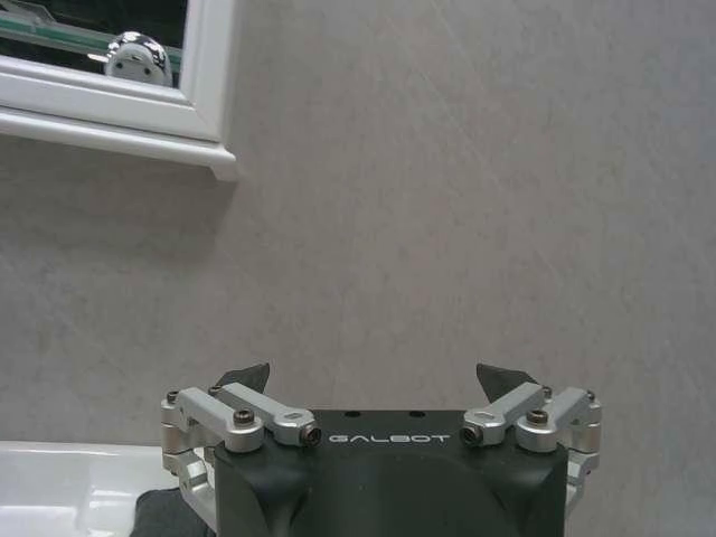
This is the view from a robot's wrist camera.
the spot at pixel [675, 478] depth (centimetres) ... 73.7
measured distance the spot at pixel [352, 266] to the spot at pixel [682, 411] (centimetres) ... 61.7
estimated 3D distance, the spot at pixel [538, 337] to the spot at pixel [360, 69] (centimetres) ... 48.3
spatial distance the spot at pixel [99, 335] to the spot at pixel [166, 255] (centimetres) ... 13.9
the spot at pixel [166, 255] camera range (centimetres) ... 59.6
